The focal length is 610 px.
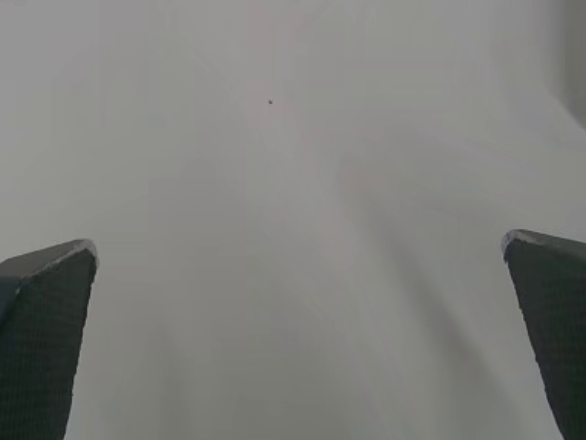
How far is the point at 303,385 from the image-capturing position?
0.166m

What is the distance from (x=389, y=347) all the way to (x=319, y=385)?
0.022 m

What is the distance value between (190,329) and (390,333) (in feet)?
0.196

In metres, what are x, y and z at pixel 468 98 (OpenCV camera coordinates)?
(0.053, -0.037, 0.186)

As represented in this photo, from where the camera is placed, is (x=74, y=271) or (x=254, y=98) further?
(x=254, y=98)

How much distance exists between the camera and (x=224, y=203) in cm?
20.0

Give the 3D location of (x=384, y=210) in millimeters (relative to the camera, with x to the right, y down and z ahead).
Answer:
(27, -3, 181)

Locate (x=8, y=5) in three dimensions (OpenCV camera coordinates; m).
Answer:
(-0.140, -0.106, 0.282)

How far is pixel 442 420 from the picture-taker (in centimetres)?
15.1

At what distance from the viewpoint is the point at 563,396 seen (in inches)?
3.45

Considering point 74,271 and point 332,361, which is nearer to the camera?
point 74,271

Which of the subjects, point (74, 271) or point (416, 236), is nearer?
point (74, 271)

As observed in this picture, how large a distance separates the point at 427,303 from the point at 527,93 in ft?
0.226

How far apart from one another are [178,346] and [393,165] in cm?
8.5

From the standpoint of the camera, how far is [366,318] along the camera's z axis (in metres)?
0.170

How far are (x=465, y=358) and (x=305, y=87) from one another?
0.104 meters

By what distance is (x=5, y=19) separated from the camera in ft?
0.914

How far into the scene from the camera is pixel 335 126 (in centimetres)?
19.9

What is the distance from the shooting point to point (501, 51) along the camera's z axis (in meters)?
0.189

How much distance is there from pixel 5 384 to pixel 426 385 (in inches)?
4.56

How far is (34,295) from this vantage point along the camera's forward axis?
72mm
